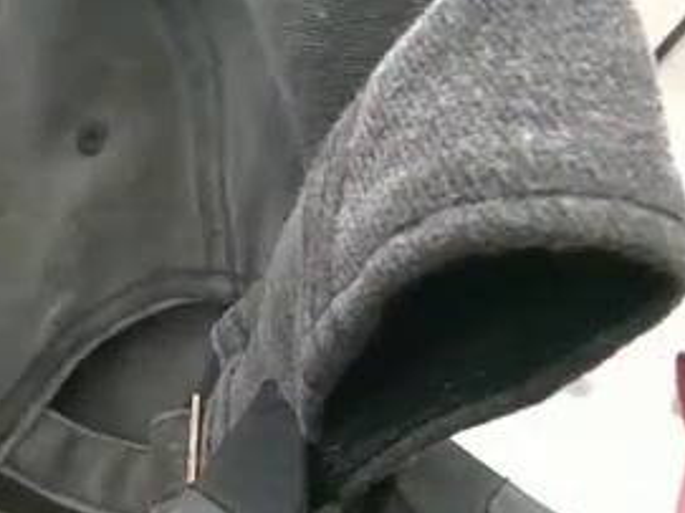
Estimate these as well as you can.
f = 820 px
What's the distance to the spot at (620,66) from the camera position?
0.081 m or so.

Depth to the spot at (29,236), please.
It's 0.158 m away.

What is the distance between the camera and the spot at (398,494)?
I'd say 0.078 m.

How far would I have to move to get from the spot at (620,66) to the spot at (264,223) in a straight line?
They're about 0.086 m apart.

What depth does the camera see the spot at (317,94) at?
The camera is 0.139 m from the spot at (317,94).

